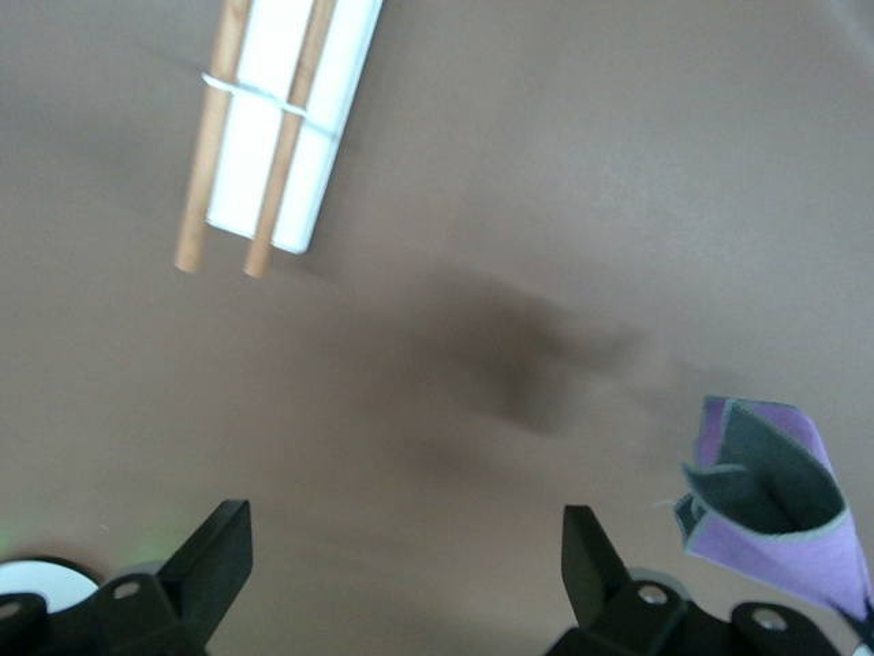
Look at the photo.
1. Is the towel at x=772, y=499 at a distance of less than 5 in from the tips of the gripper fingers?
No
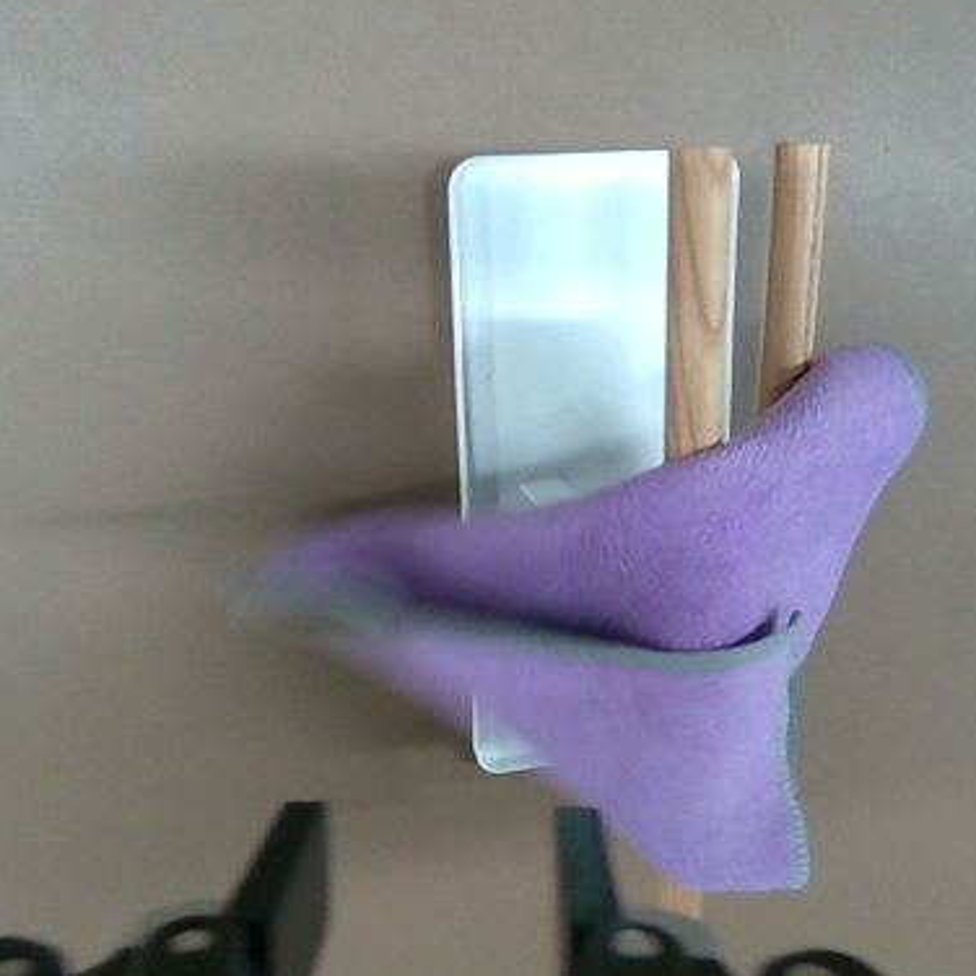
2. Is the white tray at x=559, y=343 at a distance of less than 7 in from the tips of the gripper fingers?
No
